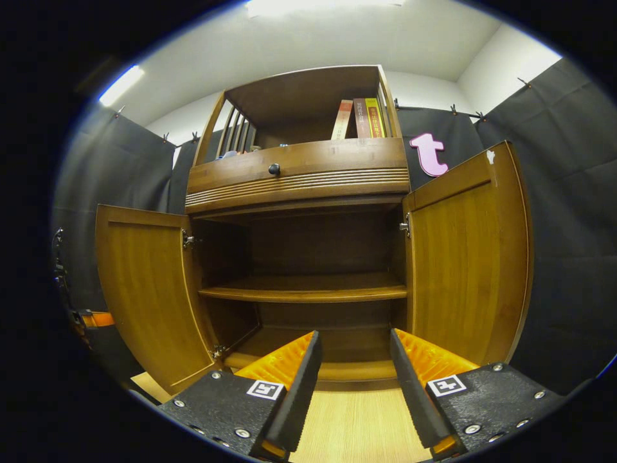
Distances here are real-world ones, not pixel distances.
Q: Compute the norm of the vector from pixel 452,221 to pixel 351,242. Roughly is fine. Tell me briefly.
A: Estimated: 57 cm.
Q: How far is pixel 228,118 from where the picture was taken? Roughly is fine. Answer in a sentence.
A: Its depth is about 67 cm.
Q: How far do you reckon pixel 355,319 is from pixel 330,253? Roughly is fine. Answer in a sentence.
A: I get 34 cm.
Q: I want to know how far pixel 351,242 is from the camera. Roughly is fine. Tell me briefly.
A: 79 cm.
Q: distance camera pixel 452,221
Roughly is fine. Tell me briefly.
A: Maybe 22 cm.
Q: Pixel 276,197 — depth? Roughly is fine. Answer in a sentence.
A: Pixel 276,197 sits about 44 cm away.
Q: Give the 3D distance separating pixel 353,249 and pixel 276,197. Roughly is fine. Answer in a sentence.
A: My estimate is 45 cm.
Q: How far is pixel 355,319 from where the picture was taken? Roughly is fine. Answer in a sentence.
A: It's 78 cm away.
